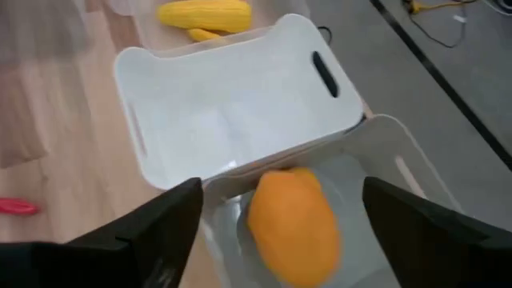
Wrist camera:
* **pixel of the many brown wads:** no many brown wads visible
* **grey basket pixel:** (400,173)
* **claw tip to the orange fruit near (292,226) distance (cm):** 11.7
